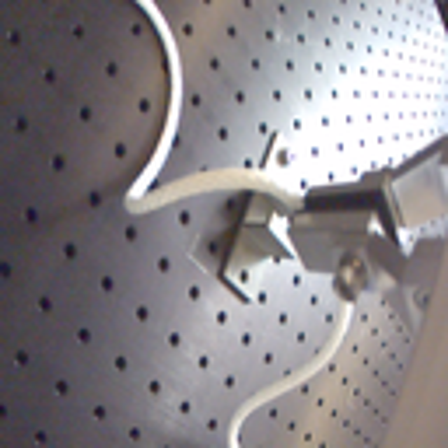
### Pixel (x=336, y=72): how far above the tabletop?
Relative to the tabletop, the height of pixel (x=336, y=72) is 0 centimeters.

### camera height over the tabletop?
The camera is 19 centimeters above the tabletop.

